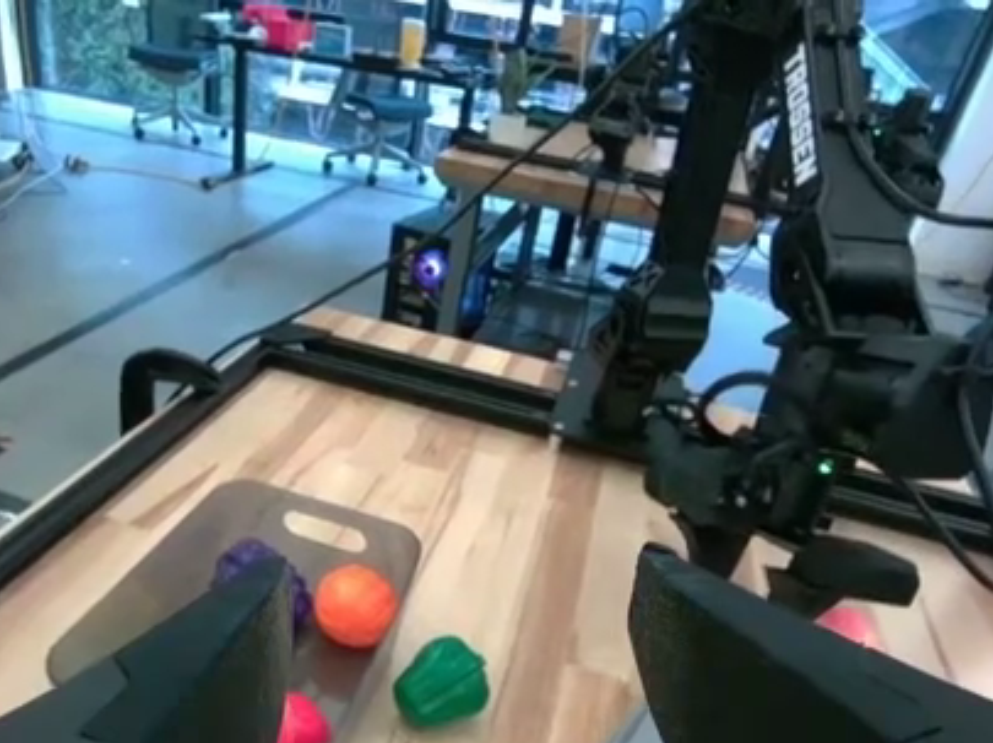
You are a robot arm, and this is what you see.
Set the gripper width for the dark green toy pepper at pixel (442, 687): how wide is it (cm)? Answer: Approx. 5.2cm
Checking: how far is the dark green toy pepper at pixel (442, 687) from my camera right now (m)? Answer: Approx. 0.448m
